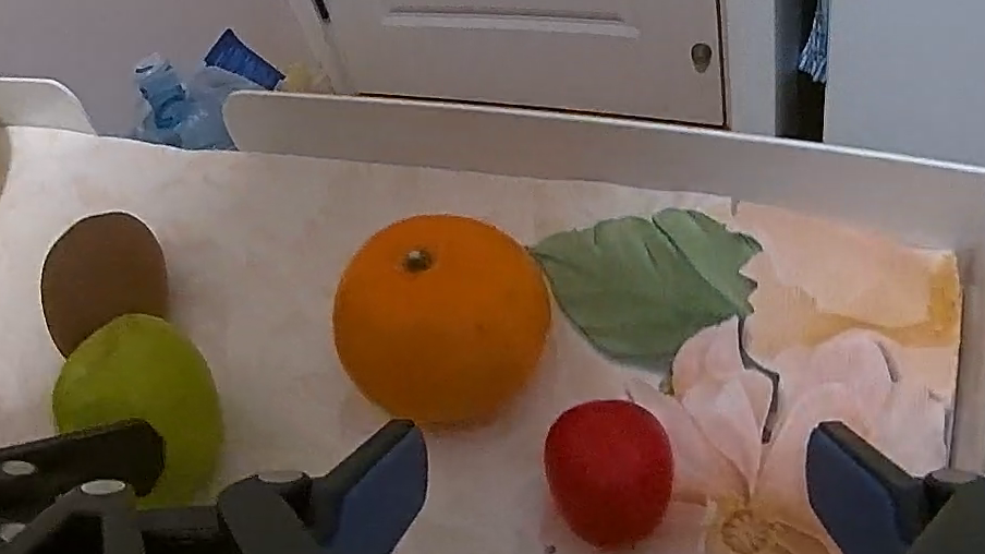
Operator: Please work out how wide the small red fruit at 609,456 is. Use millimetres.
Robot: Roughly 30 mm.
Operator: whats closer to the camera the small red fruit at 609,456 or the brown fruit at 107,264
Robot: Should be the small red fruit.
Operator: In this picture, how far from the camera is the big orange at 439,303, in millimetres?
Robot: Approximately 196 mm.
